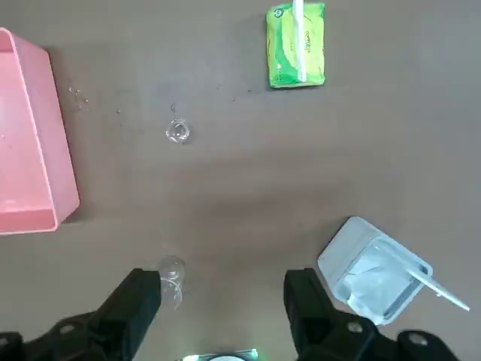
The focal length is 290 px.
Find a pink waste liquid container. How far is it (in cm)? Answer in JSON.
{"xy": [39, 195], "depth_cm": 58.4}
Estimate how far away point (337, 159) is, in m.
0.598
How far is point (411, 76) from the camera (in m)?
0.564
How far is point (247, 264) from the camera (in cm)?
64.8
